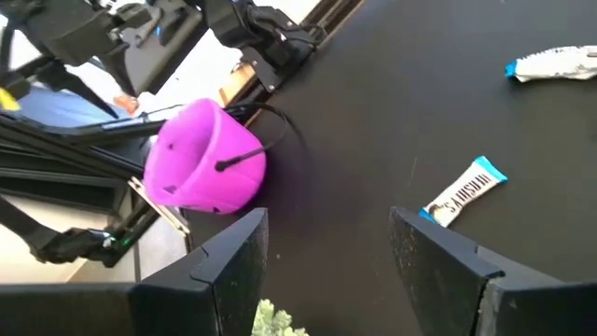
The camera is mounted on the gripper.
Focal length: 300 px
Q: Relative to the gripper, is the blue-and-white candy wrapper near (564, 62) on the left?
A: no
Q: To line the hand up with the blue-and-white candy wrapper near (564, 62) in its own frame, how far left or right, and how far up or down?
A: 24.7 centimeters right / 5.0 centimeters up
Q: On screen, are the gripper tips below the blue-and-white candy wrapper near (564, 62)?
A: yes
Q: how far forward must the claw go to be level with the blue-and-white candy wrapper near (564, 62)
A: about 22.0 centimeters
